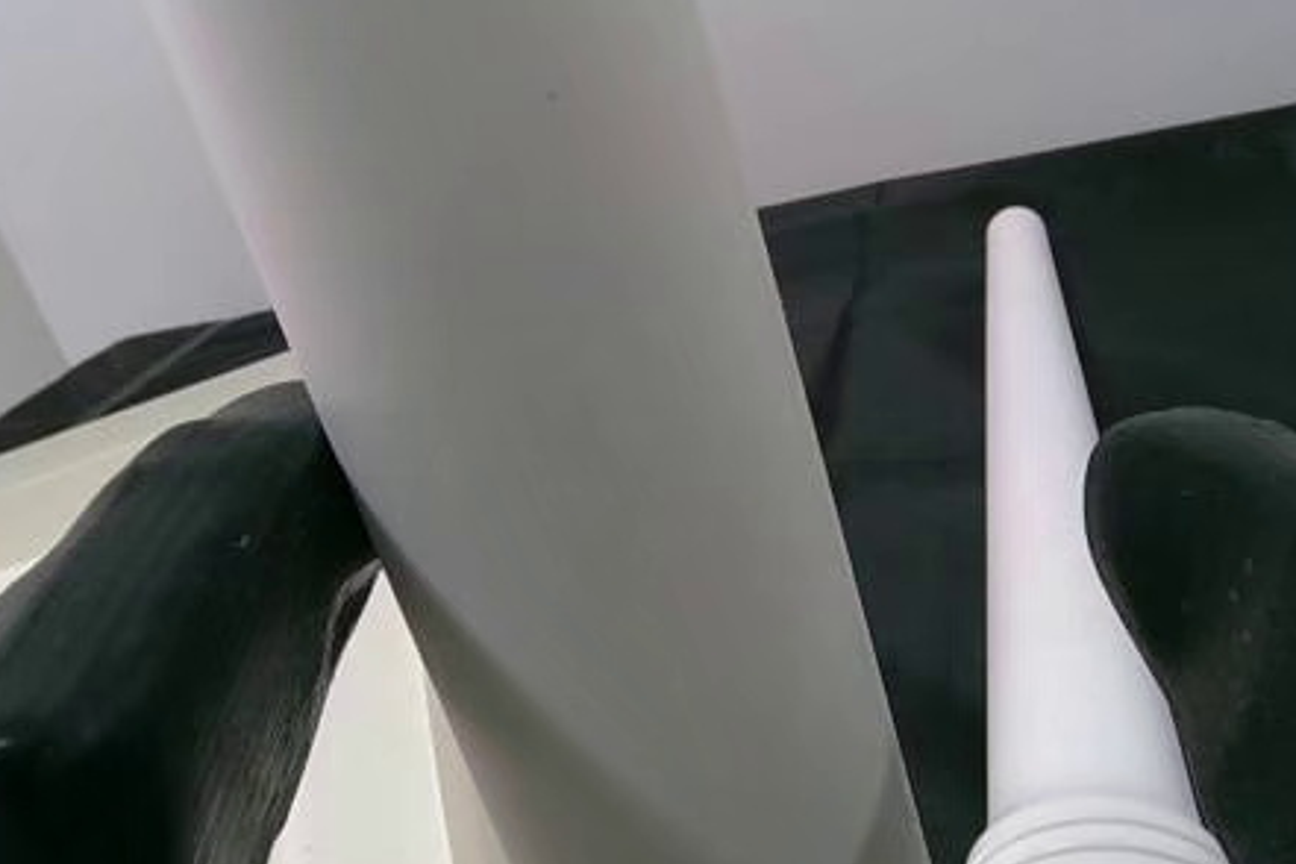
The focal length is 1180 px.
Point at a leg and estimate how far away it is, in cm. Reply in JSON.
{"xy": [521, 230], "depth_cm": 7.0}
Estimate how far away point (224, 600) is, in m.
0.065
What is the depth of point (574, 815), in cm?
8.1
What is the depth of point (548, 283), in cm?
7.1
